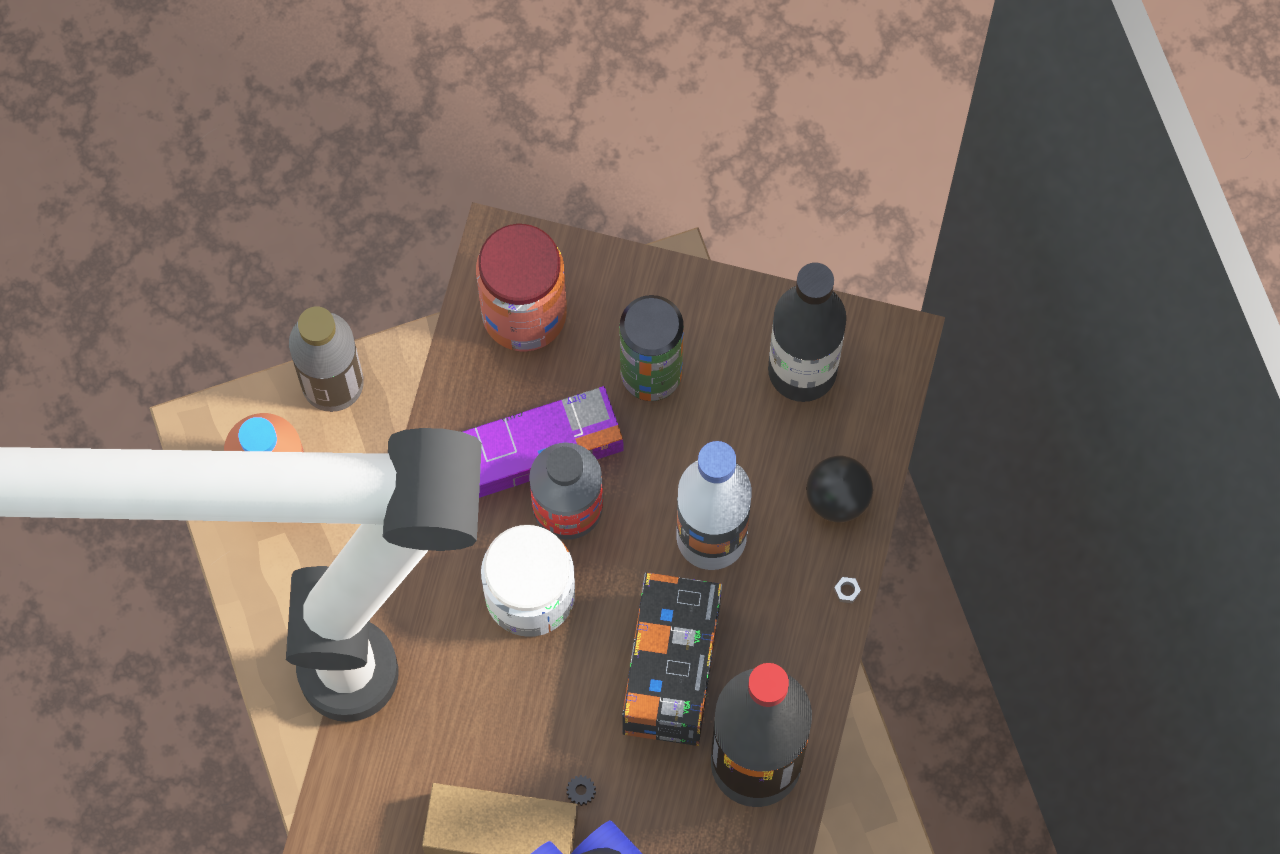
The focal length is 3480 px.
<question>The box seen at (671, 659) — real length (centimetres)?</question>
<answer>14</answer>
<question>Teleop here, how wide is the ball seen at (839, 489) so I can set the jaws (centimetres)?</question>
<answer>6</answer>
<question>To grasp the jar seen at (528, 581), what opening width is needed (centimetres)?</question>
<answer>8</answer>
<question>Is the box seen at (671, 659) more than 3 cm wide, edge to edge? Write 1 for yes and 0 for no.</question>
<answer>1</answer>
